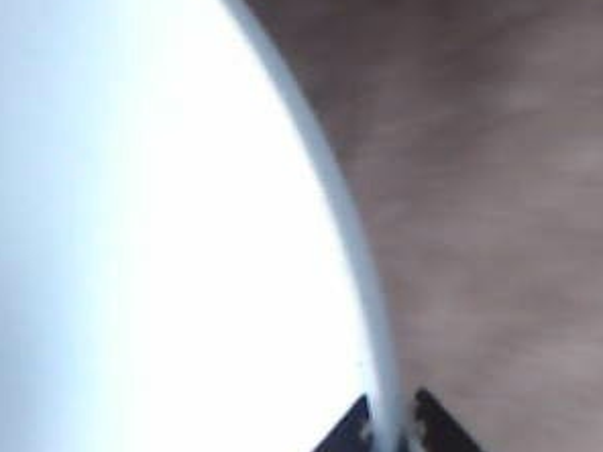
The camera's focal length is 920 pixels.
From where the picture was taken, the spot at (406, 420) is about 0.12 m away.
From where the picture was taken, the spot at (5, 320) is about 0.19 m away.
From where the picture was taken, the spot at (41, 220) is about 0.18 m away.
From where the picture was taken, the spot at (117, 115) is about 0.16 m away.
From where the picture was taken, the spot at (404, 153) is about 0.24 m away.
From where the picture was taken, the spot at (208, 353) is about 0.16 m away.
